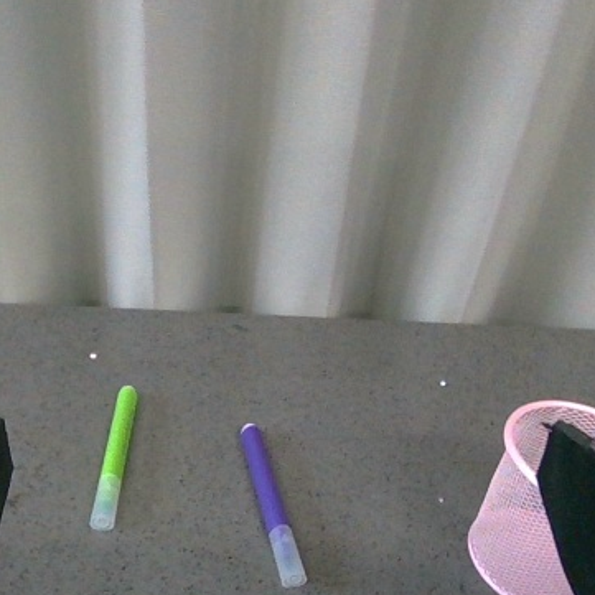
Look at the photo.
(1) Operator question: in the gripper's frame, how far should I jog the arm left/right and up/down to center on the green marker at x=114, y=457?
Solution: You'd move 7.5 cm to the left and 25.7 cm down.
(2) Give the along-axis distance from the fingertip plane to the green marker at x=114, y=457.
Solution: 27.7 cm or so.
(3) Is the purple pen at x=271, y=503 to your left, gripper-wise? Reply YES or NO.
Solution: NO
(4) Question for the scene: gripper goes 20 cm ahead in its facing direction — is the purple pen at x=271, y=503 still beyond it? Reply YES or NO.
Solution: YES
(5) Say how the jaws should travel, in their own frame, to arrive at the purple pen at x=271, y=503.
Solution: The fingertips will meet the purple pen at x=271, y=503 after a gripper-frame move of 3.4 cm to the right, 26.2 cm down and 23.8 cm forward.
